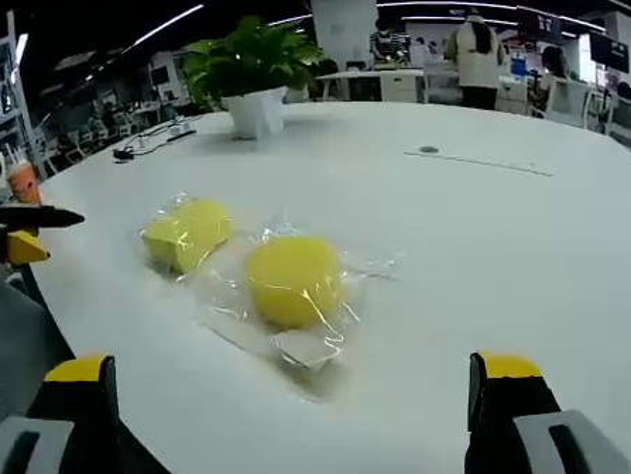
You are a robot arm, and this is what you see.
Input: Between the surface at x=211, y=454 and the surface at x=213, y=216, what's the distance in millimeters? Use a full sentence.
Output: From the surface at x=211, y=454 to the surface at x=213, y=216 it is 252 millimetres.
Input: Could you estimate how far the surface at x=211, y=454 is from the camera in millimeters? Use a full sentence.
Output: Along the camera's viewing axis, the surface at x=211, y=454 is 140 millimetres out.
Input: Looking at this photo, is the surface at x=456, y=391 farther from the camera than the surface at x=213, y=216? (Y/N)
Output: N.
Input: Judge whether the surface at x=414, y=356 lies more than 400 millimetres away from the camera. (Y/N)
Output: N.
Input: Any idea how far the surface at x=486, y=134 is from the surface at x=414, y=356 in millimeters? Use a full sentence.
Output: The distance of the surface at x=486, y=134 from the surface at x=414, y=356 is about 633 millimetres.
